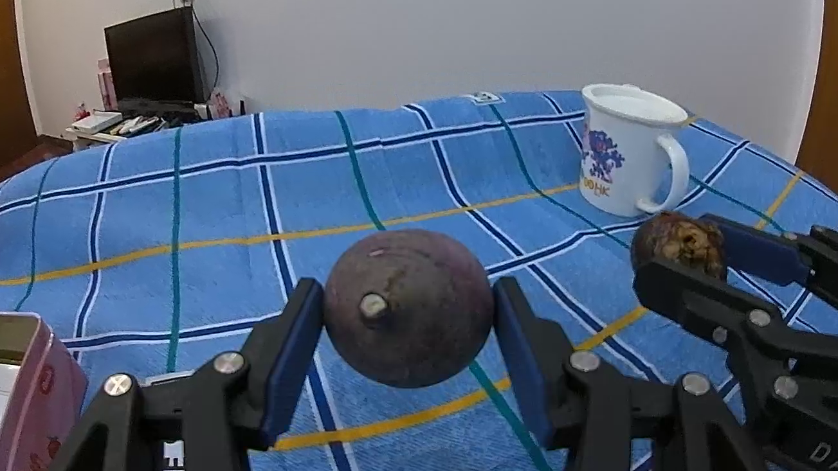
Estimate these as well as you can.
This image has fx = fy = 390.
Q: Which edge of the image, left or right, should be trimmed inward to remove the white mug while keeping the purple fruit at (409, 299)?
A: right
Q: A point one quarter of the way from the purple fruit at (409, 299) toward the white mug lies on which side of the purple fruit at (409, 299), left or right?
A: right
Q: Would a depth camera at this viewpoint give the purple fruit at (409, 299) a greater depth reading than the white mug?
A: no
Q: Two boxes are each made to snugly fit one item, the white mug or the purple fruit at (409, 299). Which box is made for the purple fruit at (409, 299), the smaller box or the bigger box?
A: the smaller box
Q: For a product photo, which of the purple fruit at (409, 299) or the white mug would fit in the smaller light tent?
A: the purple fruit
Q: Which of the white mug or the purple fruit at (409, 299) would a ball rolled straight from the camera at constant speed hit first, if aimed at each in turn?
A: the purple fruit
